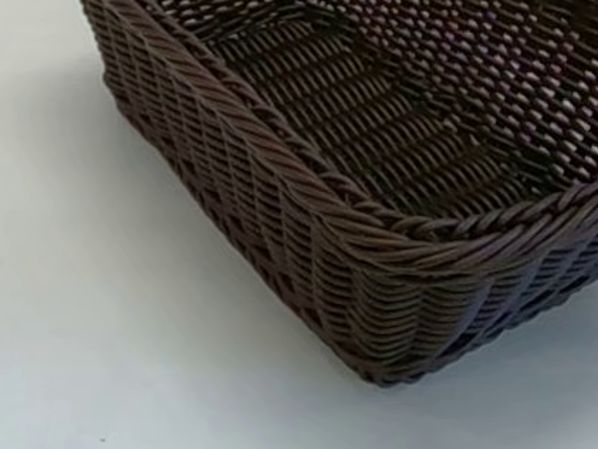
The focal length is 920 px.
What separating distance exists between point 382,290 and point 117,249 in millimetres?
134

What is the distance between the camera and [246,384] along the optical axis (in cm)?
33.5

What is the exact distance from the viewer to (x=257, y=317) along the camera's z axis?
359 mm

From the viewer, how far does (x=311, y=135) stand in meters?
0.436

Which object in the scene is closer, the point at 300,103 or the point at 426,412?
the point at 426,412

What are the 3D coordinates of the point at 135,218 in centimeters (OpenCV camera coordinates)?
(-7.2, -0.3, 39.5)

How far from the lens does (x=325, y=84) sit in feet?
1.531

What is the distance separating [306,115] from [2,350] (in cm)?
18.7

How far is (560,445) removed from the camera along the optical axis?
0.326m

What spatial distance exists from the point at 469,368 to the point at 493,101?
5.83 inches

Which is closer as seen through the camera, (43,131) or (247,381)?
(247,381)

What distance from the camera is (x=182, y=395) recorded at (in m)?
0.330

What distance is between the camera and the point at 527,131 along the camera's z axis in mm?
431

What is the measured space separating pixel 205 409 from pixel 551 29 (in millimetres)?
227

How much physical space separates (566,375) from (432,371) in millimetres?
49

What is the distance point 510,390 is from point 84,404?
6.00 inches

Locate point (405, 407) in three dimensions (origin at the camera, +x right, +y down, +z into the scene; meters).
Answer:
(0.036, 0.064, 0.333)

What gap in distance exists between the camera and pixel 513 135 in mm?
436

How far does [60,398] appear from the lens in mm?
325

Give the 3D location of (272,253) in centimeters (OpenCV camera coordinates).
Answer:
(-1.1, 1.1, 35.1)
